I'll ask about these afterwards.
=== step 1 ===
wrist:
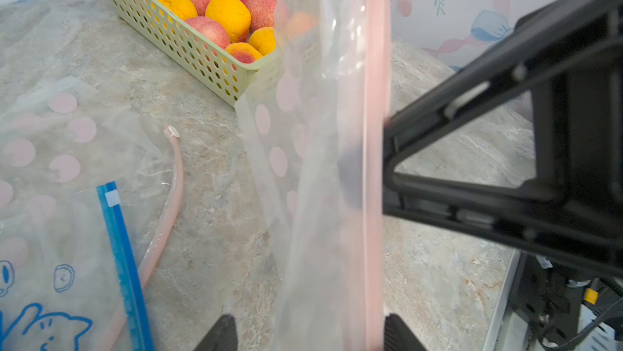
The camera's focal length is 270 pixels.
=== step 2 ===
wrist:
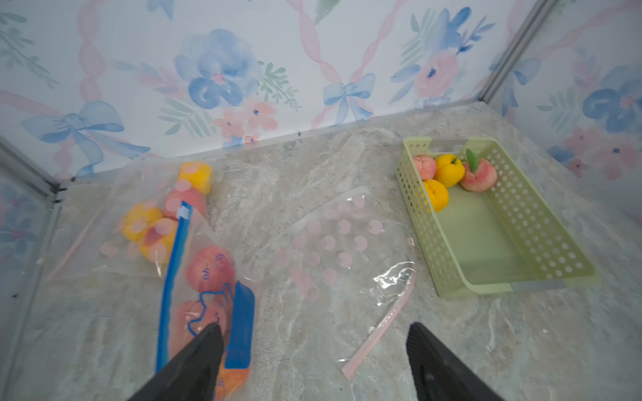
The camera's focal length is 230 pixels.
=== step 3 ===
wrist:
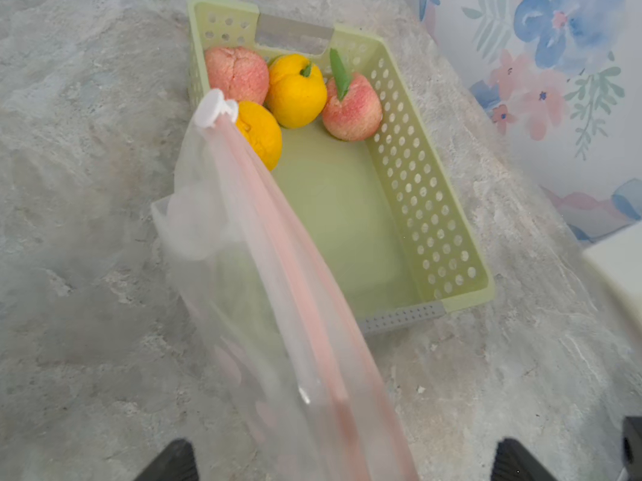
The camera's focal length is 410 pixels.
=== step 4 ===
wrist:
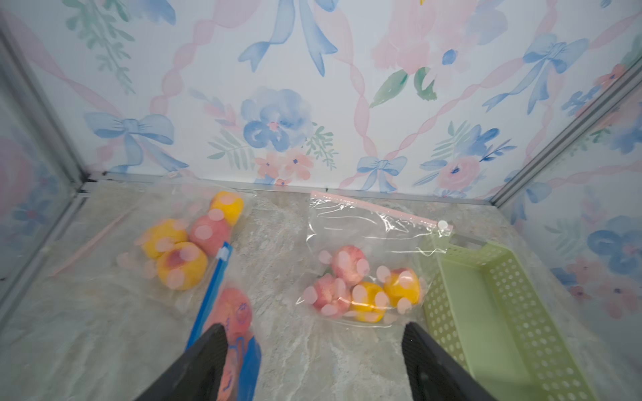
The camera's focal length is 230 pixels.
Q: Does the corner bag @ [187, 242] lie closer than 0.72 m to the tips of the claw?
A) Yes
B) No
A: A
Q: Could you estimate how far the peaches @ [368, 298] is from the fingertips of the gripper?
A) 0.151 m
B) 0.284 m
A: B
